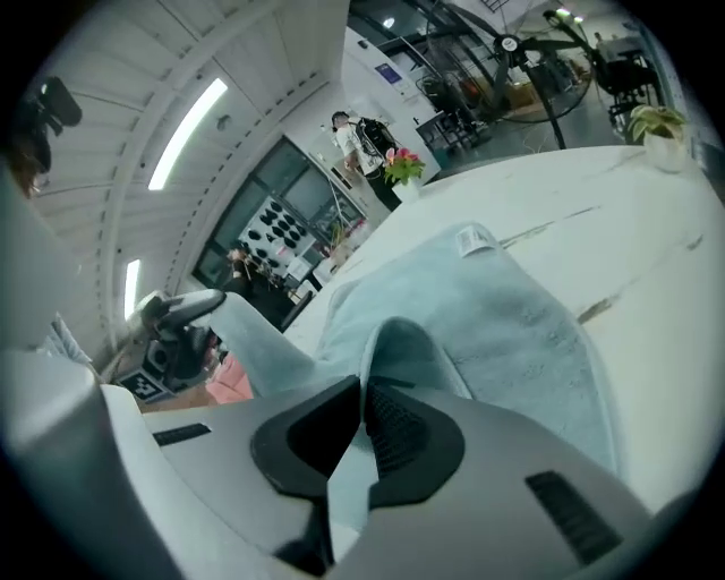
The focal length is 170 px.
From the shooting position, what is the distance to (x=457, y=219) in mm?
252

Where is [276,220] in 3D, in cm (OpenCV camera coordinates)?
(-166.0, -139.4, 293.6)

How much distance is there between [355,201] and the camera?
2.46 metres

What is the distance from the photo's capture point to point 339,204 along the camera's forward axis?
2.91 metres

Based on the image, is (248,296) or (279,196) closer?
(248,296)

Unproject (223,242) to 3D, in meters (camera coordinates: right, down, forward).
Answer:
(-2.910, -1.041, 2.908)

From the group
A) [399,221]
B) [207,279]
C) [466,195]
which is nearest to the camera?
[466,195]

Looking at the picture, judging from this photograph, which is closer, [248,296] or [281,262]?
[248,296]

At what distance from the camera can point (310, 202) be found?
9.464 feet

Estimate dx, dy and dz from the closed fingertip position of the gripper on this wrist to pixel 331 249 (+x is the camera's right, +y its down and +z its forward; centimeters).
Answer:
(-59.9, -86.5, 302.5)

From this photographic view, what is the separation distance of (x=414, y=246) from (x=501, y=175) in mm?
230

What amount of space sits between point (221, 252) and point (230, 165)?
69.30 inches

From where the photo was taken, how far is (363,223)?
255.4 centimetres

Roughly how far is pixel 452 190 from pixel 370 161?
1619 millimetres

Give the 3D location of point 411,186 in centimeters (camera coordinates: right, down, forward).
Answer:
(13.4, -29.8, 42.3)

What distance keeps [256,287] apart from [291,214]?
2.30 meters

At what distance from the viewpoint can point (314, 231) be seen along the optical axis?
314.0 centimetres

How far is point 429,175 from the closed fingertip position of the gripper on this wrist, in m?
3.02

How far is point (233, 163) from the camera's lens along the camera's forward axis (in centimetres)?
204.1

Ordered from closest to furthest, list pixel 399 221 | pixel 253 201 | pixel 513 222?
pixel 513 222
pixel 399 221
pixel 253 201

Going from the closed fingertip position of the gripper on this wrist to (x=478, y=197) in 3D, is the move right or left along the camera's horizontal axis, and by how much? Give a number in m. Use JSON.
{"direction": "right", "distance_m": 0.209}

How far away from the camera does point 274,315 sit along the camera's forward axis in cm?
107.3

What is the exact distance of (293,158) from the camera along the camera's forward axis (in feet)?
8.15

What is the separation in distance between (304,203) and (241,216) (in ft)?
4.24

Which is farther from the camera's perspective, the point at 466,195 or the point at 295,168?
the point at 295,168

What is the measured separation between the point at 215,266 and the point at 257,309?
336.5 cm
